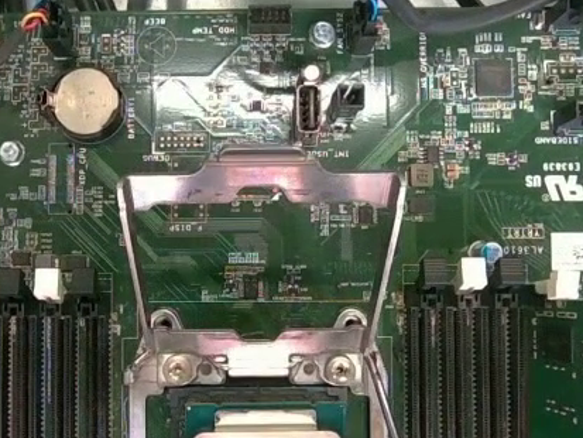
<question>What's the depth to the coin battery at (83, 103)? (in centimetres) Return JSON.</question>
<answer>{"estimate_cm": 16}</answer>
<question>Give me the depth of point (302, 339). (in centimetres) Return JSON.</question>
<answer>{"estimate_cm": 16}</answer>
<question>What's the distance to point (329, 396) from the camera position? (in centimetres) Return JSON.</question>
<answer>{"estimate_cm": 16}</answer>
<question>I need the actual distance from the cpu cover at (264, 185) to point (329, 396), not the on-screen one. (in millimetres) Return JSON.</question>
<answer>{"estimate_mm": 64}</answer>
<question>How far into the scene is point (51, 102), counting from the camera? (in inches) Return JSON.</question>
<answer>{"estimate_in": 6}</answer>
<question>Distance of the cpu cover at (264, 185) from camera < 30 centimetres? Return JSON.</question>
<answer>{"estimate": true}</answer>
